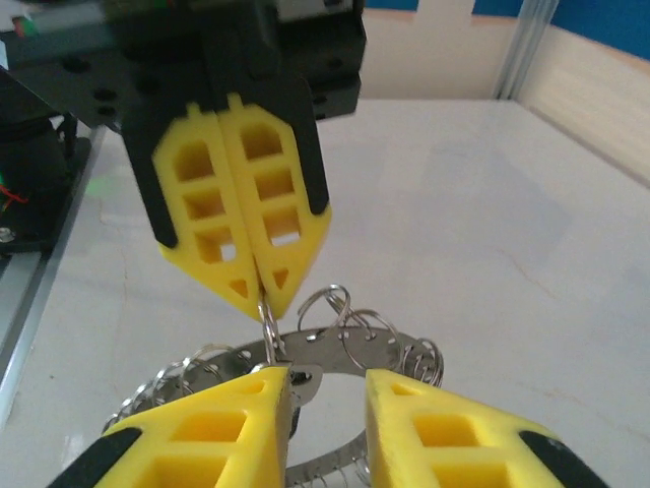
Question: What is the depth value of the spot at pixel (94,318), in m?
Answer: Roughly 0.294 m

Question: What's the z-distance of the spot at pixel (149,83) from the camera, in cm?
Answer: Roughly 11.0 cm

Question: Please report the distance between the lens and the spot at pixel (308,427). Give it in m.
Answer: Roughly 0.248 m

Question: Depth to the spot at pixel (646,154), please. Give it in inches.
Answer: Roughly 22.5 in

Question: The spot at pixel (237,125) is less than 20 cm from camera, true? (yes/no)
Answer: Yes

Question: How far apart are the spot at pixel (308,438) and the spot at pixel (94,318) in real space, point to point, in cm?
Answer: Roughly 18.0 cm

